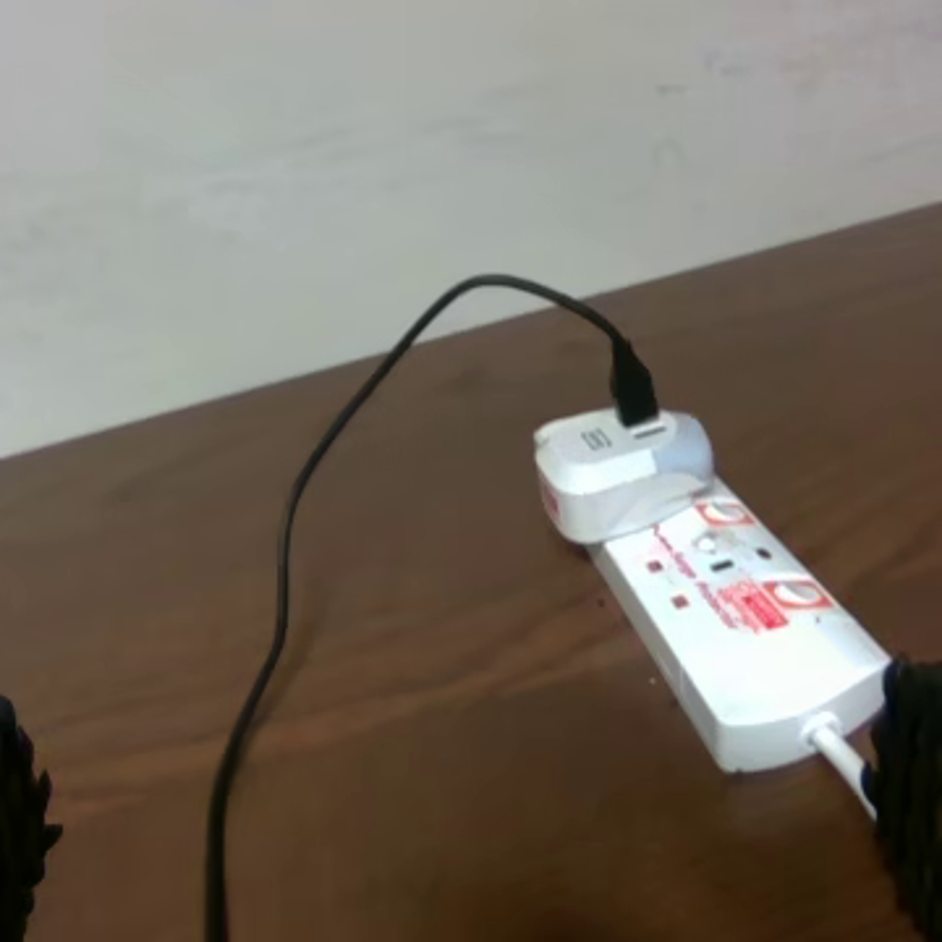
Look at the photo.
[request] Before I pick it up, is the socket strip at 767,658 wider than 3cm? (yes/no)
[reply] yes
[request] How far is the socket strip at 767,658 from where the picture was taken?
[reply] 27.5cm
